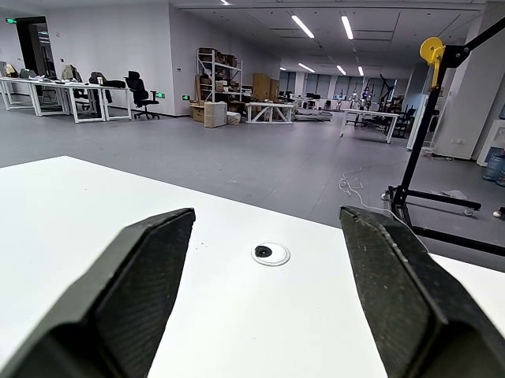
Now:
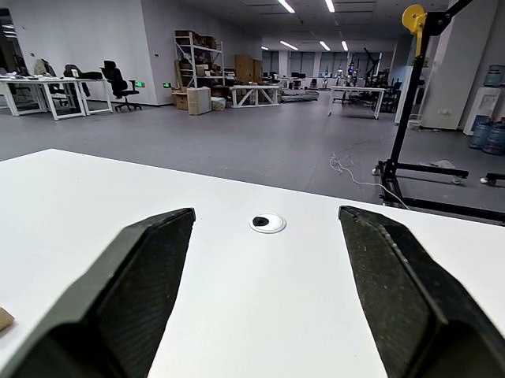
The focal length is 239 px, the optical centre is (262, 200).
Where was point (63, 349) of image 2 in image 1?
on the gripper
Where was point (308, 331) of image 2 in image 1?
out of view
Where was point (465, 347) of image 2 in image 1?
on the gripper
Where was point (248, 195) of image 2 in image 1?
[252, 218]
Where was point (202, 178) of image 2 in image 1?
[207, 196]
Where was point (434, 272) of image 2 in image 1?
on the gripper
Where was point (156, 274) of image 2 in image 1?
on the gripper
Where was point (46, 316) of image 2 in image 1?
on the gripper
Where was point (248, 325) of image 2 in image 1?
out of view
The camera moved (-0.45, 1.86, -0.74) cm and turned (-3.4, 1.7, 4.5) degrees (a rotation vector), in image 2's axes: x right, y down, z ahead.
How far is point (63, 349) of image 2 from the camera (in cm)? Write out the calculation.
Match in image 1: it moves with the camera, so can't triangulate
Depth ≈ 4.7 cm
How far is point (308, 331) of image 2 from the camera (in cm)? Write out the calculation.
Match in image 1: out of view, so can't triangulate
Depth ≈ 21.9 cm
